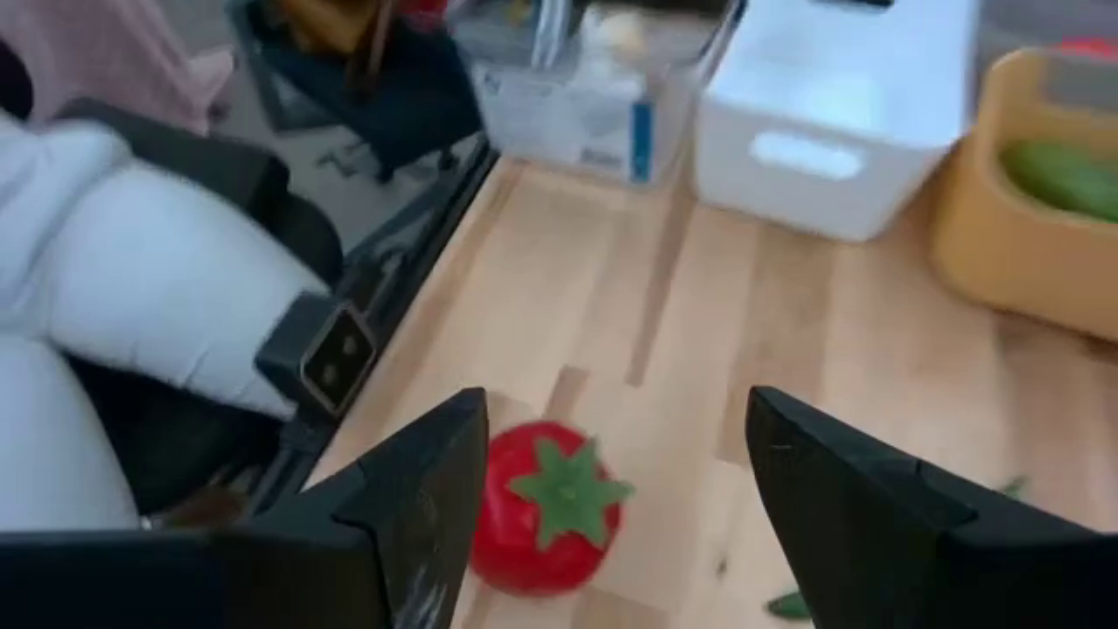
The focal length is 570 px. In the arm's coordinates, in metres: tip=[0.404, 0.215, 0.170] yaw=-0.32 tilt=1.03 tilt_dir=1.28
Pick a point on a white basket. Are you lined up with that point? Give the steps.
White basket: pixel (835, 96)
Where the gripper would land if lowered vertically: (614, 606)
Gap right in the picture ≈ 0.187 m
Gap up in the picture ≈ 0.352 m
Picture right, in the arm's axes = (cos(yaw), sin(yaw)) = (cos(-0.32), sin(-0.32)) = (0.949, -0.315)
Picture up, in the arm's axes = (-sin(yaw), cos(yaw)) = (0.315, 0.949)
Move = gap right × picture right + gap up × picture up = 0.187 × (0.949, -0.315) + 0.352 × (0.315, 0.949) = (0.288, 0.275) m
New position = tip + move = (0.404, 0.215) + (0.288, 0.275) = (0.692, 0.490) m
Length of the move = √(0.288² + 0.275²) = 0.398 m
Lined up (within 0.02 m)? 0.398 ≥ 0.02, so no
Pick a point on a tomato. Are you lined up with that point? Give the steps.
Tomato: pixel (549, 521)
Where the gripper would land if lowered vertically: (614, 606)
Gap right in the picture ≈ -0.023 m
Gap up in the picture ≈ 0.015 m
Picture right, in the arm's axes = (cos(yaw), sin(yaw)) = (cos(-0.32), sin(-0.32)) = (0.949, -0.315)
Picture up, in the arm's axes = (-sin(yaw), cos(yaw)) = (0.315, 0.949)
Move = gap right × picture right + gap up × picture up = -0.023 × (0.949, -0.315) + 0.015 × (0.315, 0.949) = (-0.017, 0.021) m
New position = tip + move = (0.404, 0.215) + (-0.017, 0.021) = (0.387, 0.236) m
Length of the move = √((-0.017)² + 0.021²) = 0.027 m
Lined up (within 0.02 m)? 0.027 ≥ 0.02, so no
